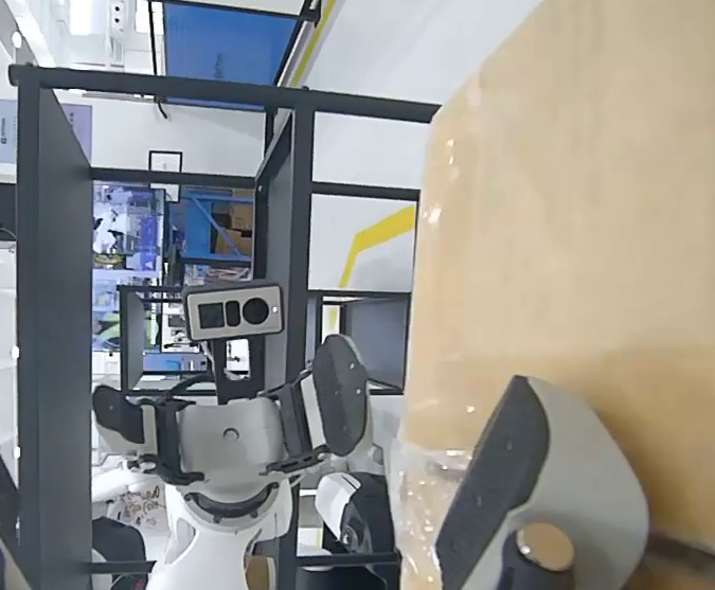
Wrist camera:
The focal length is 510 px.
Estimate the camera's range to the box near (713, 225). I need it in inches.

~3.5in

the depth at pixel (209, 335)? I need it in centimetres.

~31.5cm

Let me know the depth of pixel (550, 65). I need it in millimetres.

~132mm

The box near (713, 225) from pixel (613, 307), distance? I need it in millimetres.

~24mm

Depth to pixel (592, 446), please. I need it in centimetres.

~8.5cm

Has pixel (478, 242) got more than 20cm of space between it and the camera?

no

